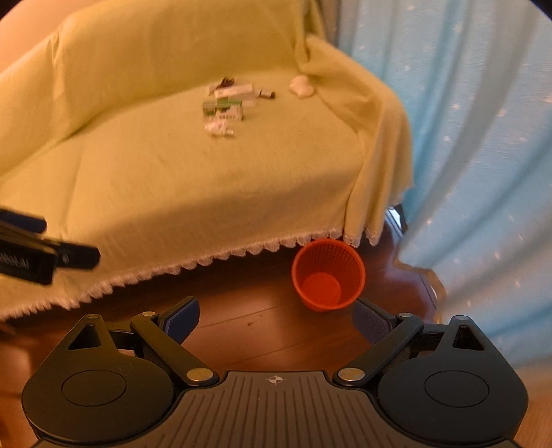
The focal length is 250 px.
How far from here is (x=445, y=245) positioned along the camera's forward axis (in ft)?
1.622

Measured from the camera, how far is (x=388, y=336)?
0.232ft

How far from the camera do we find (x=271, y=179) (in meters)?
0.493

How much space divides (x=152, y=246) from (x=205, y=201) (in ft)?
0.563

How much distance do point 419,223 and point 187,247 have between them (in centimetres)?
57.2

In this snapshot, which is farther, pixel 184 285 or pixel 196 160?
pixel 184 285

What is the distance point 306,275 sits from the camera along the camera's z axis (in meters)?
0.687

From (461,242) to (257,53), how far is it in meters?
0.801

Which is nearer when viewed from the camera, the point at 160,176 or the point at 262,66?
the point at 160,176

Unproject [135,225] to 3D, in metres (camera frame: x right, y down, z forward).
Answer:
(-0.264, -0.029, 0.482)

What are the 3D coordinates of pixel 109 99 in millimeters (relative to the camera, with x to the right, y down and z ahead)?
(-517, -471, 656)

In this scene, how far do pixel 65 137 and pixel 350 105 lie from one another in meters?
0.964

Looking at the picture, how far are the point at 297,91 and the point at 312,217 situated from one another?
1.216 ft

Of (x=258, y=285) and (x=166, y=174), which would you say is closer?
(x=166, y=174)

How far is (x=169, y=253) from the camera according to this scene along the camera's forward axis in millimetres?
575

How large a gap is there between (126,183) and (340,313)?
0.640m

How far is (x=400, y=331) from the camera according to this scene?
0.073 m

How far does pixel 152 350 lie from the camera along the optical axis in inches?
2.65

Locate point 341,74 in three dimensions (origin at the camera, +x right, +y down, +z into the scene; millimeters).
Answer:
(201, -425, 541)

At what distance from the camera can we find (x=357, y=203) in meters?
0.540

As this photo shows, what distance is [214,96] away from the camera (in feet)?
2.165
